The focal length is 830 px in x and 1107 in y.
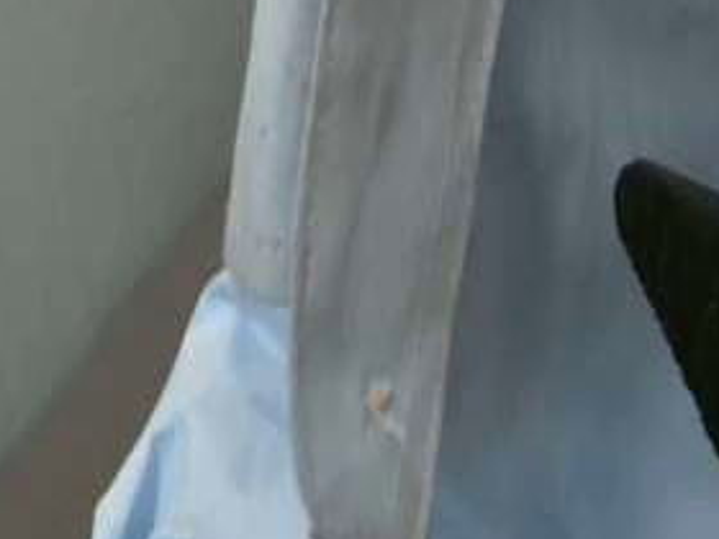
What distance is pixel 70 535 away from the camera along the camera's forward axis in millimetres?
451

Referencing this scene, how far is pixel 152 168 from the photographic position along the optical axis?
26.20 inches

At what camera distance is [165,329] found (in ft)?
1.836

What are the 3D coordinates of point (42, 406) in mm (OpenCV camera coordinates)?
(-239, 79, 609)

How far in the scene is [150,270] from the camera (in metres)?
0.661

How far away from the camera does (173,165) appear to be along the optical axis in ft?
2.231

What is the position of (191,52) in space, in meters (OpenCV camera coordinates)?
(-0.142, -0.137, 0.686)

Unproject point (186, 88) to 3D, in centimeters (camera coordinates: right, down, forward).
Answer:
(-14.6, -11.4, 68.5)

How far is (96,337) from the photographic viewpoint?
638mm

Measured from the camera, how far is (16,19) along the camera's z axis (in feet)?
1.884

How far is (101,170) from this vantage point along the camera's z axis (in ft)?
2.073

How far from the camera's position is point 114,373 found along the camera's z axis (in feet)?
1.840
